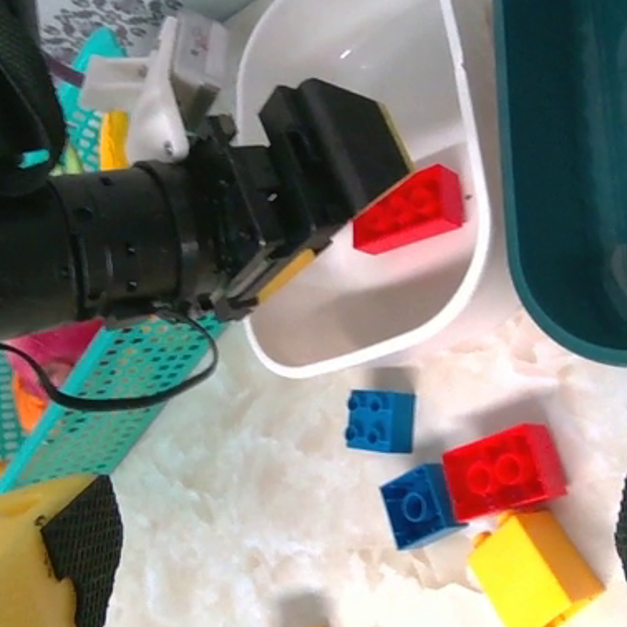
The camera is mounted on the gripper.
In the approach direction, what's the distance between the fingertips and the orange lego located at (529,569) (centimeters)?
The orange lego located at (529,569): 11.0 centimeters.
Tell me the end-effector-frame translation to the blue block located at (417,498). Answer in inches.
It's 1.0 inches right, 6.7 inches down and 6.6 inches forward.
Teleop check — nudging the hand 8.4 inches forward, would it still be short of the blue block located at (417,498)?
No
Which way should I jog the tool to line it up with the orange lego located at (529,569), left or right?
The orange lego located at (529,569)? right.
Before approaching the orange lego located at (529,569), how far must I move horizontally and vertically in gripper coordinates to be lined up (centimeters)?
Shift 6.5 centimeters right and 15.0 centimeters down.
